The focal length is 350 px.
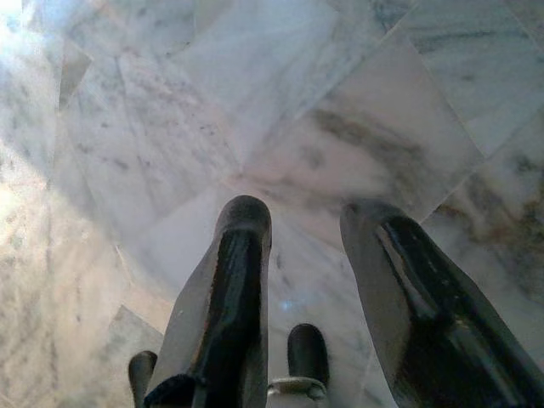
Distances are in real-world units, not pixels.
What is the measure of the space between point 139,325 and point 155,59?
58.0 centimetres

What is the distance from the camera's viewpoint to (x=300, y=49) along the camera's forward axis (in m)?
0.731

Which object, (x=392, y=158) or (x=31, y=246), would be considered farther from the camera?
(x=31, y=246)

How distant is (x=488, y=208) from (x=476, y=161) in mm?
94

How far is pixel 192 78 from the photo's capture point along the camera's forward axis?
2.475ft

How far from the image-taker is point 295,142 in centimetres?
69.8

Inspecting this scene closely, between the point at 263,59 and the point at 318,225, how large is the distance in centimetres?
37.5

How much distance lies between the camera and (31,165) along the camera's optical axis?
0.777 metres

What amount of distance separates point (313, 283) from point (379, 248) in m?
0.595

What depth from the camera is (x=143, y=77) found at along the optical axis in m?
0.773

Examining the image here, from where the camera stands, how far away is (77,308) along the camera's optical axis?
70.4 centimetres

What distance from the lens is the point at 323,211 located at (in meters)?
0.670

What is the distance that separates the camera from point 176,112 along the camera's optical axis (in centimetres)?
74.6

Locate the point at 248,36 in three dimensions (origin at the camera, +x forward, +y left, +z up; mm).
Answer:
(752, 52, 366)

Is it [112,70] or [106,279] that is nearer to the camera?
[106,279]

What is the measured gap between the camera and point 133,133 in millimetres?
752

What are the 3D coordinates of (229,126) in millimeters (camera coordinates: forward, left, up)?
(722, 89, 161)

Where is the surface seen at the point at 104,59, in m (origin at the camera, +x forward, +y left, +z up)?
(0.796, 0.390, 0.334)

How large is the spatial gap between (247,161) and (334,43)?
31.3 centimetres

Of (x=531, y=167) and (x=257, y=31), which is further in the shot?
(x=257, y=31)

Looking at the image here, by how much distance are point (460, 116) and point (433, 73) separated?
0.104 metres
